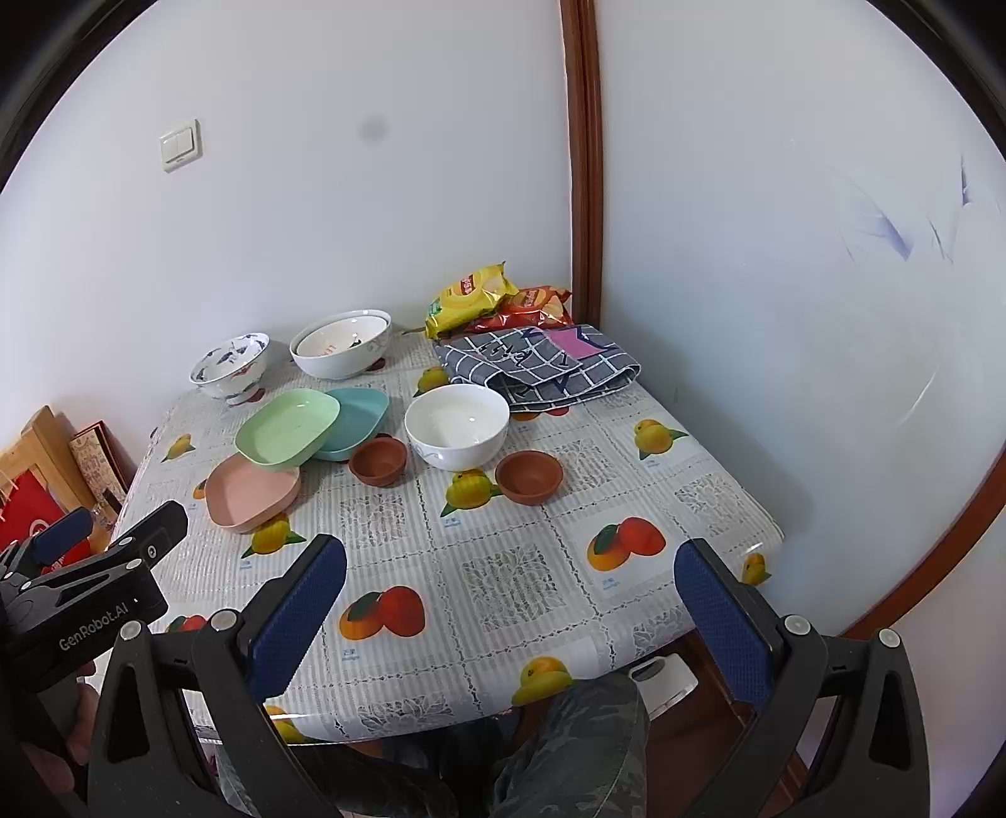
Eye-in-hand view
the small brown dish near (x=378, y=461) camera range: 45.8 cm
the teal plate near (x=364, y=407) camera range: 55.1 cm
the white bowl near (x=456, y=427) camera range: 48.8 cm
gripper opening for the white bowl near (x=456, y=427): 11.9 cm
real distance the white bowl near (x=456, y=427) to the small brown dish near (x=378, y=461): 10.7 cm
